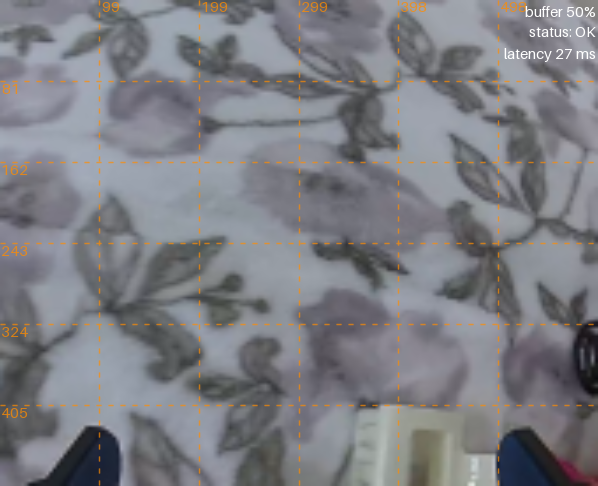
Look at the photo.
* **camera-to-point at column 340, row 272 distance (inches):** 6.9
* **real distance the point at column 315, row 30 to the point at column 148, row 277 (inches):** 6.1
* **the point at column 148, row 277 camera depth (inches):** 6.4
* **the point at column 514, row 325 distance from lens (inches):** 7.0
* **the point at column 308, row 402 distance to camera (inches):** 6.2
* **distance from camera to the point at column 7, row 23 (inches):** 8.2
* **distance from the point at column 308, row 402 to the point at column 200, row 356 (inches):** 1.6
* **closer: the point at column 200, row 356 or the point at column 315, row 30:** point at column 200, row 356
